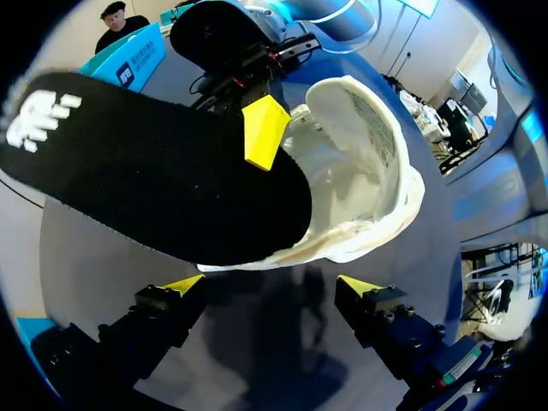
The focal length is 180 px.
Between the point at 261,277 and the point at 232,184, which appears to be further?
the point at 261,277

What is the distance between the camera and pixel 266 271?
185mm

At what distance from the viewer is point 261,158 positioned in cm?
8.8

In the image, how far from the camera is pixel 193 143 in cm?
7.1

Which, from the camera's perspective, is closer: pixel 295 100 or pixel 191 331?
pixel 191 331

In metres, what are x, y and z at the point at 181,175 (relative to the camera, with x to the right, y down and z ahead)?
(-0.037, -0.014, 0.066)

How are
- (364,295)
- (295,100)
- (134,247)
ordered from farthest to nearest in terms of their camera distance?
1. (295,100)
2. (134,247)
3. (364,295)

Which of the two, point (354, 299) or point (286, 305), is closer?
point (354, 299)

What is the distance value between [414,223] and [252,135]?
0.880ft

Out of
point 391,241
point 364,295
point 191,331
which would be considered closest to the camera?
point 364,295

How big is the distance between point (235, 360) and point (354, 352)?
0.147 meters

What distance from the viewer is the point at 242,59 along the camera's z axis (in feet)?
0.341

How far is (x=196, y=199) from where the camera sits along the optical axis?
71 millimetres

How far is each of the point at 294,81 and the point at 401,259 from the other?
1.168ft

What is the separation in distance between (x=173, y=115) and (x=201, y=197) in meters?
0.040

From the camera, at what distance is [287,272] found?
0.186 m

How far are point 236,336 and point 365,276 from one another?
165 millimetres

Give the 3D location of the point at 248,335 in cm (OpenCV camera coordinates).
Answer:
(-2.6, 13.6, 16.2)

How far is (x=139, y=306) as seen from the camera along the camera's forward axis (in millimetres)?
54

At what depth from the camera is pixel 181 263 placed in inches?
7.06

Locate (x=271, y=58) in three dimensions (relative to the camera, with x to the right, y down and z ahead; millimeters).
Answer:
(-1, -107, 95)

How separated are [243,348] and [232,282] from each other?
0.263 feet

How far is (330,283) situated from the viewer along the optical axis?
185 millimetres
